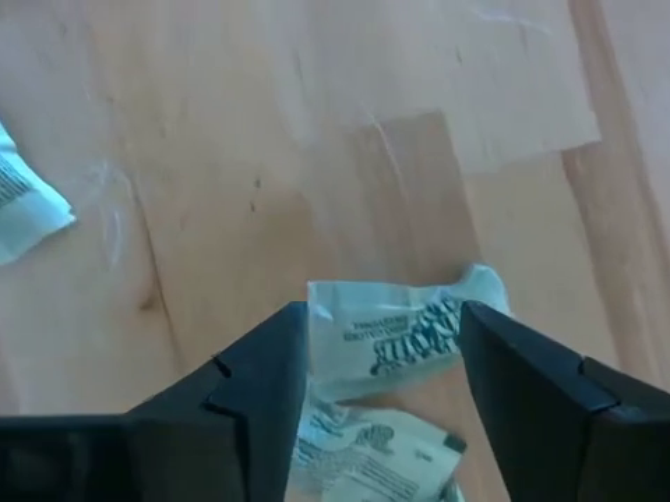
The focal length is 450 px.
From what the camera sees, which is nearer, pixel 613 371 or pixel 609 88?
pixel 613 371

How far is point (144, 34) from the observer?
0.123 meters

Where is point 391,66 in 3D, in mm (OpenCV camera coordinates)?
(16, -51, 125)

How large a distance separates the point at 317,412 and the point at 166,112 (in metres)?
0.090

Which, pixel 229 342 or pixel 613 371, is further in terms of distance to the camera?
pixel 229 342

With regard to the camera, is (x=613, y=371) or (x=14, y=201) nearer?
(x=613, y=371)

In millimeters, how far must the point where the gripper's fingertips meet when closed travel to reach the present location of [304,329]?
23

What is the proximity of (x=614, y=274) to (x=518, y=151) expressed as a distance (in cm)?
4.6

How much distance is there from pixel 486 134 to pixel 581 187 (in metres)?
0.032

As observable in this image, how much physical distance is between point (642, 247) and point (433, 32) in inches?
3.40

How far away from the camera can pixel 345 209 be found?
12.5cm

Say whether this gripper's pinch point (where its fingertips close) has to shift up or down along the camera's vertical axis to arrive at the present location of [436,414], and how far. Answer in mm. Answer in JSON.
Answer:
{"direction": "down", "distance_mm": 28}

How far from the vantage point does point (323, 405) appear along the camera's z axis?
0.123m

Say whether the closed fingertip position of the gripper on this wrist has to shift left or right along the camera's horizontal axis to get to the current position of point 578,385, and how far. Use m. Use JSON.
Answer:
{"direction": "right", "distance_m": 0.020}

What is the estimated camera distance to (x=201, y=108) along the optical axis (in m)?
0.124

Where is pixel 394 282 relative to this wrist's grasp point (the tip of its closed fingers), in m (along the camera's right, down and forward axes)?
(0.002, -0.009, 0.018)

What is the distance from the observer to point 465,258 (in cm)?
12.7

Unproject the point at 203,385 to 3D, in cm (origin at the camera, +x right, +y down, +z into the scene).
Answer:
(-1.9, 2.0, 6.8)

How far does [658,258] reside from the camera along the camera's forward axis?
0.128 meters

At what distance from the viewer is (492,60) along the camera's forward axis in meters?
0.125

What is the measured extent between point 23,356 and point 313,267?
0.265ft

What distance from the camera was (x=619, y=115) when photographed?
127 millimetres

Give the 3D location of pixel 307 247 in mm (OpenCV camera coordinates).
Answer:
(-7, -1, 125)

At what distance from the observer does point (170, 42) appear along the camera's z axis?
12.3 cm
